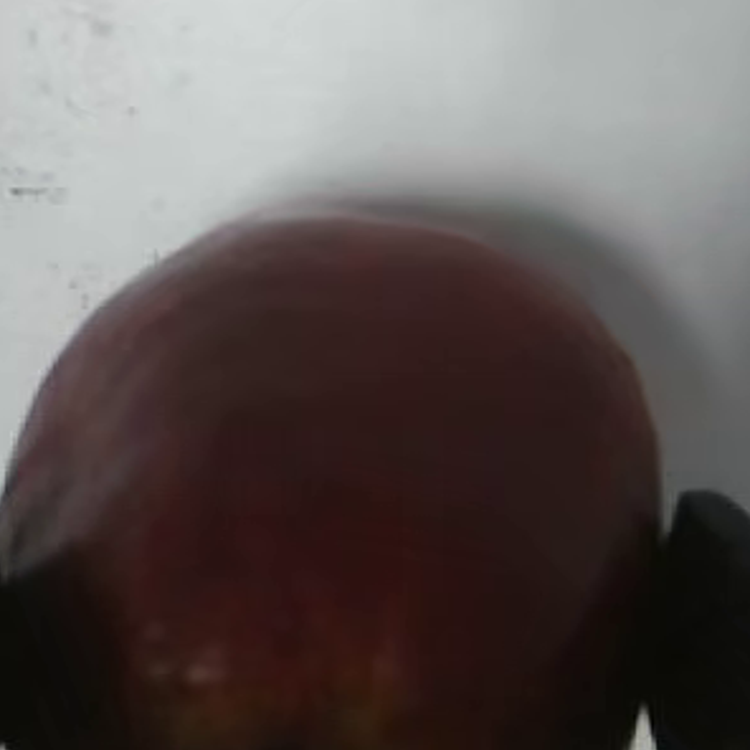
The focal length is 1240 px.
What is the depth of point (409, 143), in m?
0.156
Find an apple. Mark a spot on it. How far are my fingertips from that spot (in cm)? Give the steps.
Where the fingertips would meet: at (335, 604), depth ≈ 12.1 cm
Apple: at (330, 647), depth ≈ 9.8 cm
Forward = object depth - fingertip depth = 9.8 - 12.1 = -2.3 cm
Right of the fingertips ≈ 0.0 cm
Down from the fingertips ≈ -0.2 cm
Distance = sqrt(forward^2 + right^2 + down^2) = sqrt((-2.3)^2 + 0.0^2 + (-0.2)^2) = 2.3 cm
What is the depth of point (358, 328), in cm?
11.4
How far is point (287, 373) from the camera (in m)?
0.110
